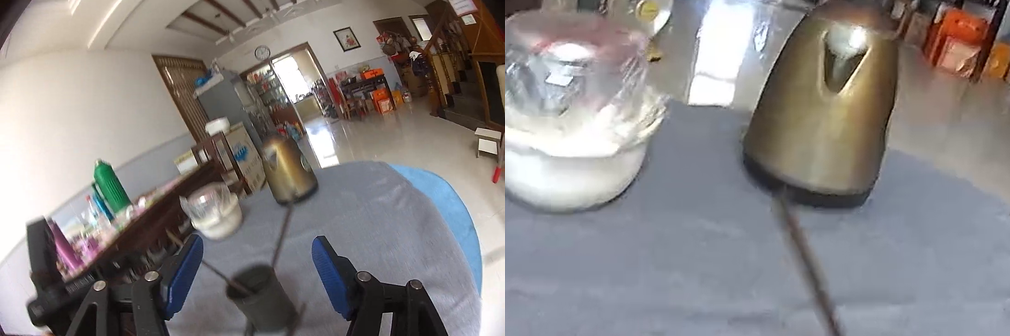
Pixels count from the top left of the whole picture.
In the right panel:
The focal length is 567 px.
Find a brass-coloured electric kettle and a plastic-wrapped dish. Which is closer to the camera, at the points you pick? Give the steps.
Brass-coloured electric kettle: pixel (829, 107), depth: about 55.2 cm
Plastic-wrapped dish: pixel (562, 121), depth: about 42.5 cm
Depths: 42.5 < 55.2
Answer: plastic-wrapped dish
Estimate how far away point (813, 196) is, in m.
0.597
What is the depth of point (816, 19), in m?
0.546
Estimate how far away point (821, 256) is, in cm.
53.3
